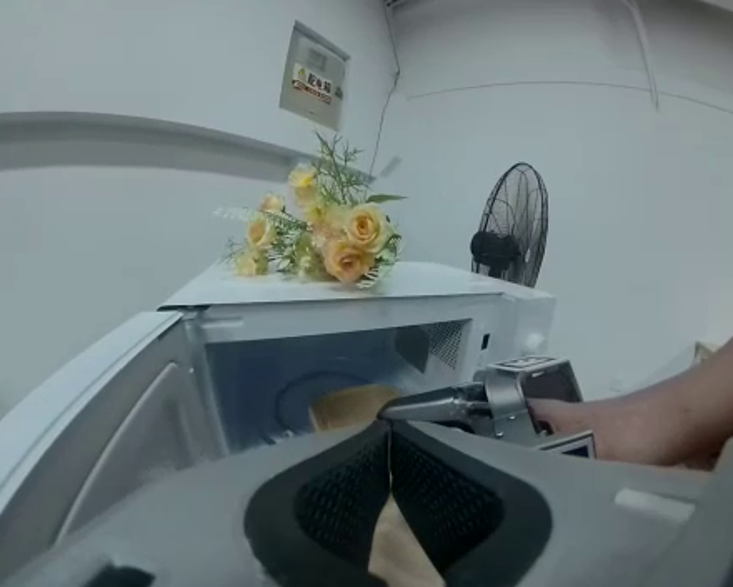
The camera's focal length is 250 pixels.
1. Taking the point at (502, 411) as the closer one, how much farther is the point at (468, 419)?
Approx. 26 mm.
2. what's the gap in depth from the point at (292, 369) to the point at (600, 235)
Approx. 549 mm.
3. Guess how far the point at (573, 192) is from the lens.
Approx. 1082 mm.
4. For this image, is the camera closer to the point at (515, 306) or not, when compared with the point at (448, 399)?
No.
5. Any idea how far the point at (573, 192) is from the point at (600, 235)?
Approx. 282 mm.
6. how far between the point at (292, 369) and the point at (515, 306)
Approx. 400 mm.
